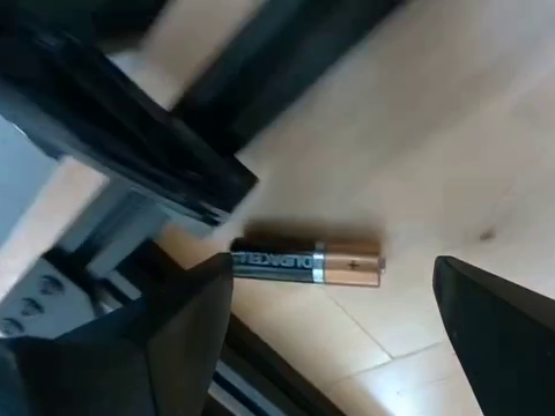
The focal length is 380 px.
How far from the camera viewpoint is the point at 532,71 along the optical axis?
0.09 m

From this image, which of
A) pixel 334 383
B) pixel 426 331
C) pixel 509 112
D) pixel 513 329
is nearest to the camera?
pixel 513 329

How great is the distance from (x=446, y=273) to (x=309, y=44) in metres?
0.07

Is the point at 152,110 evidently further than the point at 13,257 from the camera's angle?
No

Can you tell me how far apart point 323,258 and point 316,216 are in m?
0.02

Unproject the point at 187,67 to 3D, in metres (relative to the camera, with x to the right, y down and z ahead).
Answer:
(-0.025, -0.040, 0.108)

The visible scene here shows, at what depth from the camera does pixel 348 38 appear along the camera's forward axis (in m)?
0.08

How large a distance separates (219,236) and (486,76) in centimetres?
9.5

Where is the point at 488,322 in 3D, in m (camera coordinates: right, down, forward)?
(0.046, 0.025, 0.078)

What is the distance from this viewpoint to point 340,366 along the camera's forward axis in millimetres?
153

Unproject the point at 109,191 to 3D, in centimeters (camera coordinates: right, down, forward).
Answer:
(-4.9, -0.5, 11.2)

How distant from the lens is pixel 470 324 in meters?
0.09

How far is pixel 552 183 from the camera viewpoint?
0.314ft

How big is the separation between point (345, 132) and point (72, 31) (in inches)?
2.71

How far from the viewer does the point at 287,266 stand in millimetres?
115

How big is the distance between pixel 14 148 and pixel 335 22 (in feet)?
0.41

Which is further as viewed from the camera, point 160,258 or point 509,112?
point 160,258

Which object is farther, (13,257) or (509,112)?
(13,257)

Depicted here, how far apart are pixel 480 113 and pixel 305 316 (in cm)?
9.3

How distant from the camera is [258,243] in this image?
12.3cm

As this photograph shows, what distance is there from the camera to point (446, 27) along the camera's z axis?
8.6cm

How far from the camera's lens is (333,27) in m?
0.08

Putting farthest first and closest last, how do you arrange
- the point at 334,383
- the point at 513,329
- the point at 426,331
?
the point at 334,383 → the point at 426,331 → the point at 513,329
